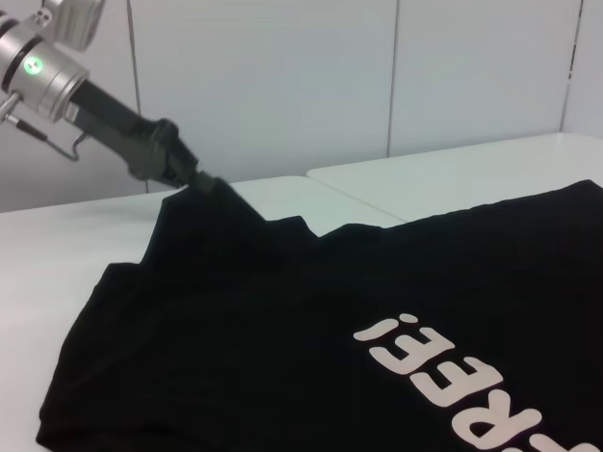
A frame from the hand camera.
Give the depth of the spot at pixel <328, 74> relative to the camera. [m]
0.888 metres, roughly.
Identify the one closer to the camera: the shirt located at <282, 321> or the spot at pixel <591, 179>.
Looks like the shirt located at <282, 321>.
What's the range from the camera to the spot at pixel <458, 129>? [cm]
The camera is 103.2 centimetres from the spot at pixel <458, 129>.
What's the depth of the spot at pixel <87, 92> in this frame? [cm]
Around 56.5 centimetres.
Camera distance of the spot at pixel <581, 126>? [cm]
The depth is 110.0 centimetres.
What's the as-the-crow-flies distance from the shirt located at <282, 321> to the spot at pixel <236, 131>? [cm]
roughly 47.8 centimetres
